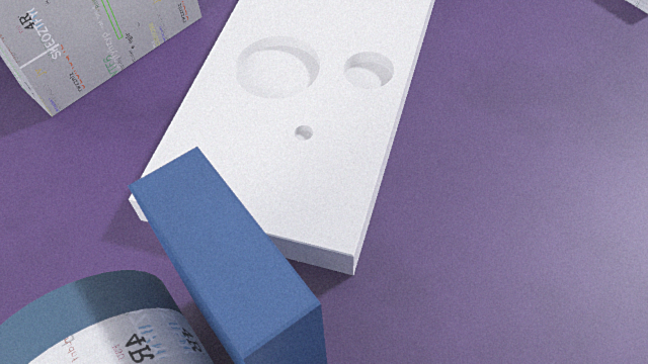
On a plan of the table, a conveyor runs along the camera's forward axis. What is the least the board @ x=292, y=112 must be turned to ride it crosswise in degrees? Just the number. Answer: 73
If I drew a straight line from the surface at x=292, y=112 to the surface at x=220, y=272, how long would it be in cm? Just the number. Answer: 12
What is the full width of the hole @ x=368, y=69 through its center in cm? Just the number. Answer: 2
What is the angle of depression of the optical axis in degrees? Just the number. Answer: 57
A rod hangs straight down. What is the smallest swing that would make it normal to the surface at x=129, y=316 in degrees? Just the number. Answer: 37
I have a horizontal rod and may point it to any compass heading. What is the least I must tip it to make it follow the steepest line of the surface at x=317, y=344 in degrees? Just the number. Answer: 90
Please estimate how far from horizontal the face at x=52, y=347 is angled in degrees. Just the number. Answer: 2
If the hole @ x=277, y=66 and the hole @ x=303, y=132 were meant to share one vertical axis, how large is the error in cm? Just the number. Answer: 4
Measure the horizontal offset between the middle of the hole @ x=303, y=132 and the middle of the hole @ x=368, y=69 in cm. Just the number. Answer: 4
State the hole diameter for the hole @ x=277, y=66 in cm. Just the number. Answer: 4
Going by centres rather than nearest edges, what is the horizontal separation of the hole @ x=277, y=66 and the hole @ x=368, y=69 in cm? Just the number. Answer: 4
